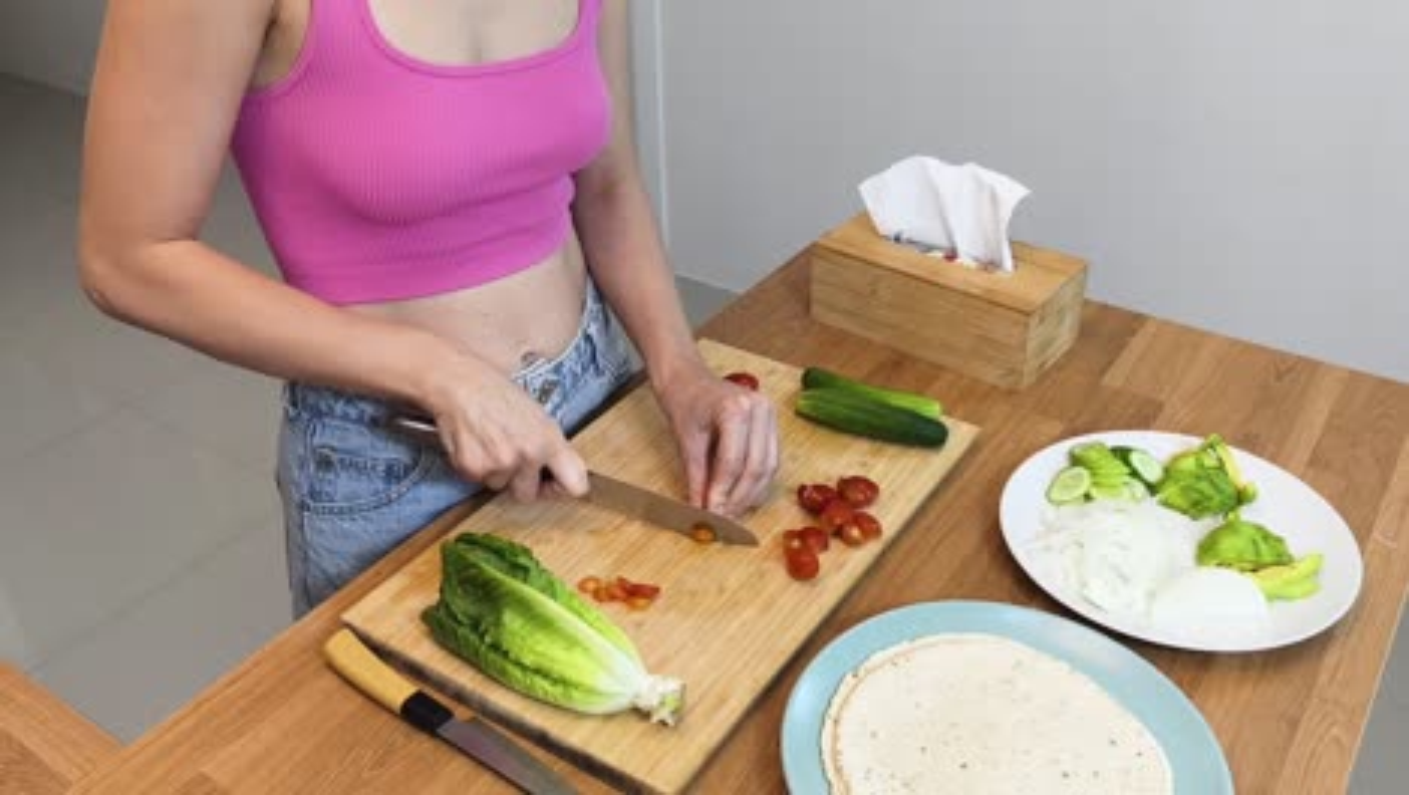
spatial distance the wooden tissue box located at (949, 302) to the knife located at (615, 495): 35 centimetres
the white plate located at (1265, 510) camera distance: 138 centimetres
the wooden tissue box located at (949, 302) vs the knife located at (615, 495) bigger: the knife
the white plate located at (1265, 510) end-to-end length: 26 centimetres
